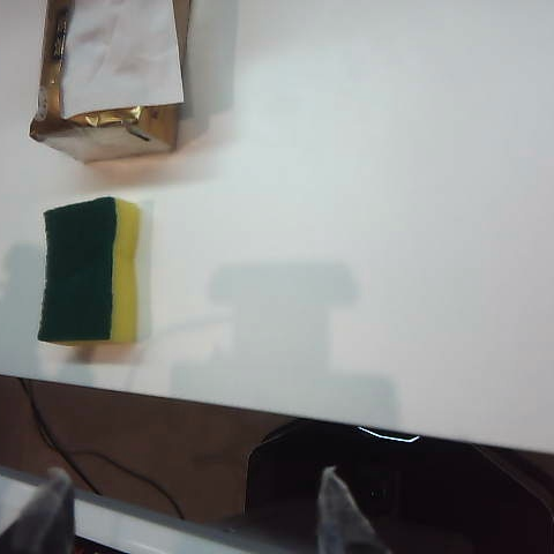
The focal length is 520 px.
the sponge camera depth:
15 inches.
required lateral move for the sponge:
Left.
